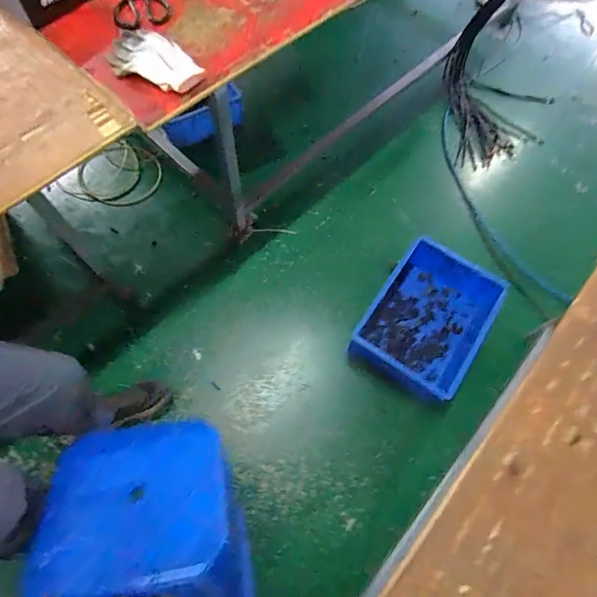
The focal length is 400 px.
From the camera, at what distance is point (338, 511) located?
123.0cm

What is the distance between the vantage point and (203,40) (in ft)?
2.877

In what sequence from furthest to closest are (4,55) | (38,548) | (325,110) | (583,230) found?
(325,110), (583,230), (4,55), (38,548)

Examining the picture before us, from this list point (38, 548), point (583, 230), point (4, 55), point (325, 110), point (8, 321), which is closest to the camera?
point (38, 548)

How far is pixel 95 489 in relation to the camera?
715 millimetres

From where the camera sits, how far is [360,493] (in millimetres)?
1237

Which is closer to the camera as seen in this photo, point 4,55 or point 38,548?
point 38,548

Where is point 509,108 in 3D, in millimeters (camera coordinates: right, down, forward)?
(997, -898, 1877)

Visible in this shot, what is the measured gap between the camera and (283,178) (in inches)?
64.13

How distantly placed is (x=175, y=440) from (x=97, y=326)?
2.487ft

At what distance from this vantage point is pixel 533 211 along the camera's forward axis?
5.548 ft

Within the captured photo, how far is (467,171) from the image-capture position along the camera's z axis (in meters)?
1.805

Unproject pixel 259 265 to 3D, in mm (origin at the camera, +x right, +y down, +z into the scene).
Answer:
(-150, -127, 1543)

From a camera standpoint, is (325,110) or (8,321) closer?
(8,321)

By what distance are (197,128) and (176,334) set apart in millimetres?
787

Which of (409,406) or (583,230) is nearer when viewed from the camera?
(409,406)

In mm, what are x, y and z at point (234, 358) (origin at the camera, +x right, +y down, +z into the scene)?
(-229, 213, 1409)

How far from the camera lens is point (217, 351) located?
1.412 m

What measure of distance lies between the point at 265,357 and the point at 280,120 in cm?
109.9

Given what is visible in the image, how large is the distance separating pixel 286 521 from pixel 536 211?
156.1cm

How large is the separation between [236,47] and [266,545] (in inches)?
52.98

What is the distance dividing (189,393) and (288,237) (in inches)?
27.23

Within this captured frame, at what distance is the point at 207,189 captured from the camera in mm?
1560
